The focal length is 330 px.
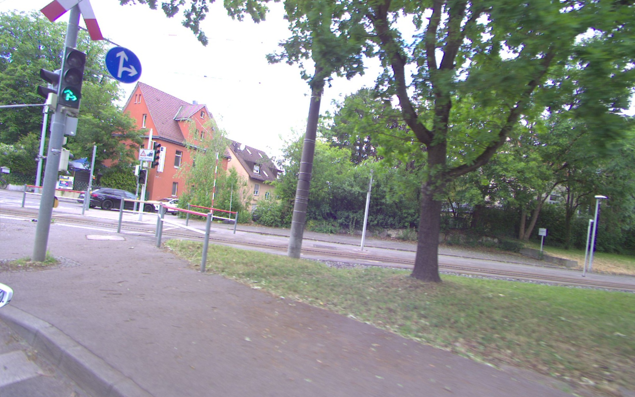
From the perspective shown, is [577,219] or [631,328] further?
[577,219]

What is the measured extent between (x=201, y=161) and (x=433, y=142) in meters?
17.3

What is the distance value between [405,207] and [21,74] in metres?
36.0

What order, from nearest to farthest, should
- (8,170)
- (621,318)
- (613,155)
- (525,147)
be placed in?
(613,155), (621,318), (525,147), (8,170)

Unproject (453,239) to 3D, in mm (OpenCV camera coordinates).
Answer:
(9693, 2208, 23526)

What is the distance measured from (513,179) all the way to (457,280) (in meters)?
13.6

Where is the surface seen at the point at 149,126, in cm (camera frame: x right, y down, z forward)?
(-1779, -815, 3437)

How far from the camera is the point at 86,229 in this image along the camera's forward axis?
9064 millimetres

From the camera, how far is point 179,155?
119 ft

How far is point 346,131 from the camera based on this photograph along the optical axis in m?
6.38

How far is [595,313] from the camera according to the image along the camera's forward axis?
227 inches

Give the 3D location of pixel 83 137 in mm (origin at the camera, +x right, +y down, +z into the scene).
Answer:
(-20976, -6009, 29058)

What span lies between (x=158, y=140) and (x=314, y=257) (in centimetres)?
3003

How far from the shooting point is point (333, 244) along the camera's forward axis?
51.9 feet

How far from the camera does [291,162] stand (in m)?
21.7

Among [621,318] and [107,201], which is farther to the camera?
[107,201]

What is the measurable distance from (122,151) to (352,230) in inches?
969

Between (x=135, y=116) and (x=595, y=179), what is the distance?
4111 cm

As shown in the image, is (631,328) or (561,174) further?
(561,174)

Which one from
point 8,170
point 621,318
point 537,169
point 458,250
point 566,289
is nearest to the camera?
point 621,318

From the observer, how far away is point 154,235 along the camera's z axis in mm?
10191

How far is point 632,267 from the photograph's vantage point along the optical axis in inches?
779

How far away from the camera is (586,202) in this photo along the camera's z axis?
76.3 feet
